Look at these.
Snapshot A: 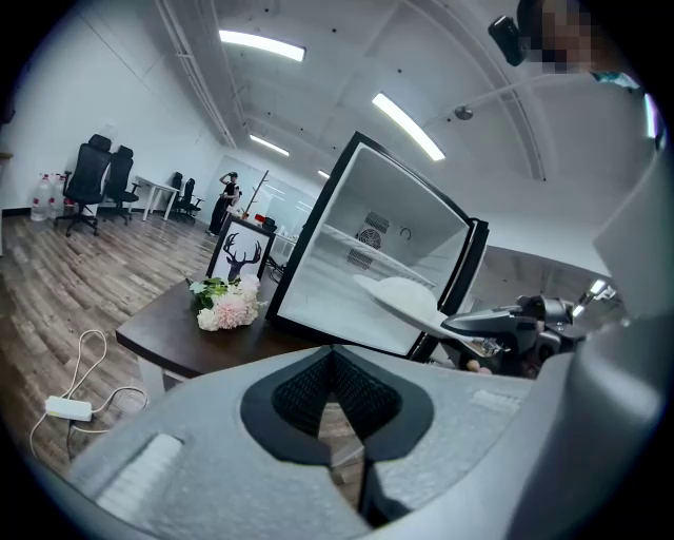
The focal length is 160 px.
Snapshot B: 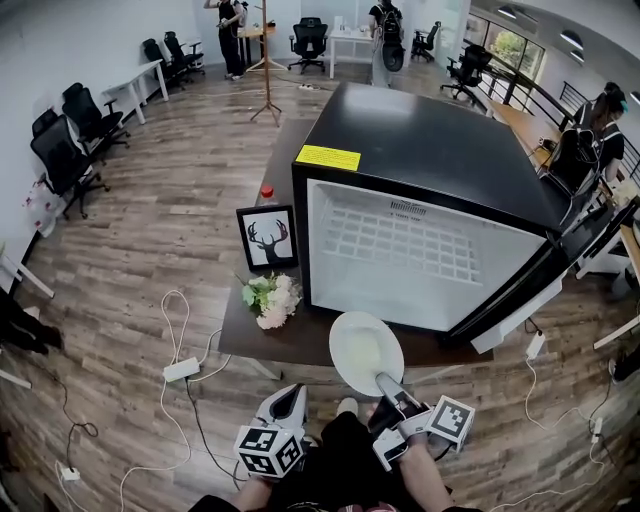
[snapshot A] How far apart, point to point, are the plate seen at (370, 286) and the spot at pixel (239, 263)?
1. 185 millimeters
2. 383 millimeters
2
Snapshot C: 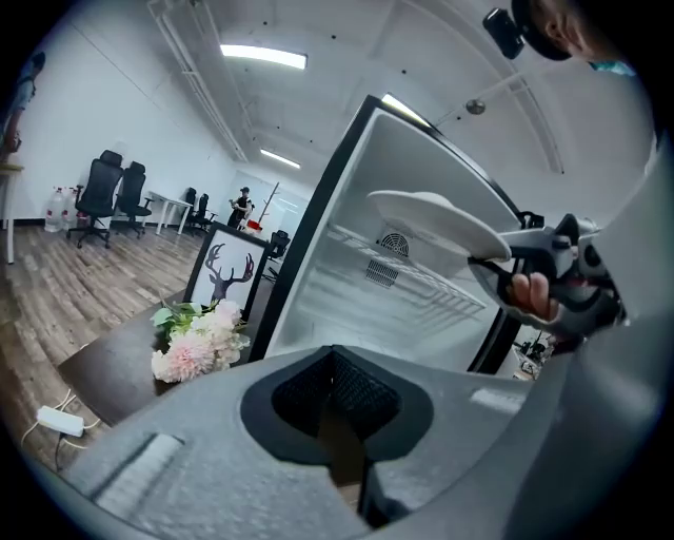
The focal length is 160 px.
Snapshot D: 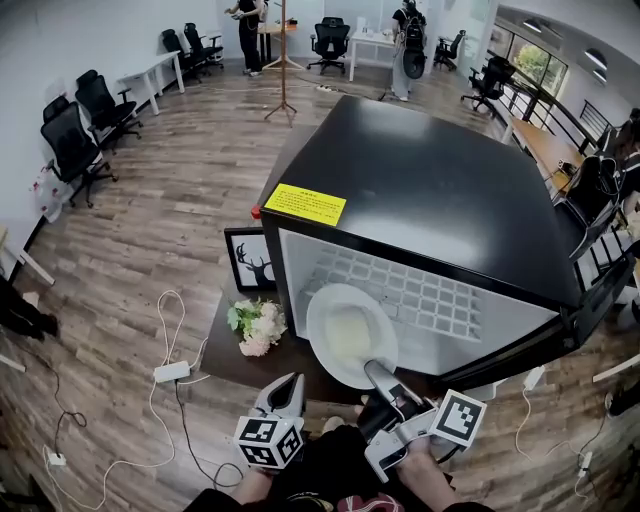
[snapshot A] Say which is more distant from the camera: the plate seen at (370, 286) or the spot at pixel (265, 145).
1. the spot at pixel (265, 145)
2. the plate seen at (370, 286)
1
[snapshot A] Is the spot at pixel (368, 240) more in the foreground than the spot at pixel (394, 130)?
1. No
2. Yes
2
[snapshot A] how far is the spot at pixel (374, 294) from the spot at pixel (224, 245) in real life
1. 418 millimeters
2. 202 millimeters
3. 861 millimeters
1
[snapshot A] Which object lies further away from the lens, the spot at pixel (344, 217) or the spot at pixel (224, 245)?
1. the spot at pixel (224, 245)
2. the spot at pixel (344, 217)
2
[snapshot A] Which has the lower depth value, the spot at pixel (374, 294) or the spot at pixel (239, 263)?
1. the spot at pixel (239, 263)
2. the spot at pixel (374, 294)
2
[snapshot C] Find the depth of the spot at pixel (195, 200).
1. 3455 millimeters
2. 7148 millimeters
1
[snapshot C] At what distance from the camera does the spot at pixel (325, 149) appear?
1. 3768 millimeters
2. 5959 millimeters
1
